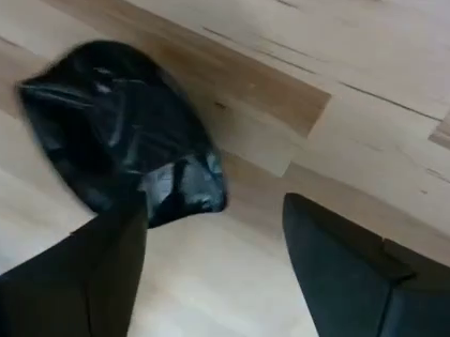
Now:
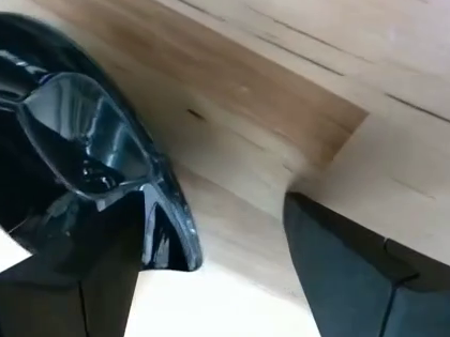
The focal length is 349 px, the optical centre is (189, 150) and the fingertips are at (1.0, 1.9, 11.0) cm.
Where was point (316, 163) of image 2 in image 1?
[300, 132]
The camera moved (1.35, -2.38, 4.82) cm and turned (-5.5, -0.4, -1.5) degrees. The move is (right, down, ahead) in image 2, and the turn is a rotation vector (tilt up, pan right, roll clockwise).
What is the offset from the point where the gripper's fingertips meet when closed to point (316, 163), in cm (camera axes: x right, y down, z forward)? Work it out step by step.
Same point in image 1: (300, 132)
Lens distortion: small
Without the rotation = (300, 132) rotated by (5.5, 0.4, 1.5) degrees = (305, 101)
Parallax in y = 101 - 163 = -62 px
Pixels from centre = 101 - 150 = -49 px
Depth = (focal length * move down - pixels from centre * move ahead) / parallax = (349 * (-2.38) - (-49) * 4.82) / (-62) = (-830.62 - (-236.18)) / (-62) = -594.44 / (-62) = 9.6 cm
Right of the camera = (x - centre x) * depth / focal length = (316 - 189) * 9.6 / 349 = 3.5 cm
Down from the camera = (y - centre y) * depth / focal length = (163 - 150) * 9.6 / 349 = 0.4 cm
Offset = (right, down, depth) - fingertips = (3.5, 0.4, 9.6) - (1.0, 1.9, 11.0) = (2.5, -1.5, -1.4) cm
If I closed now, would that point be between the fingertips? no
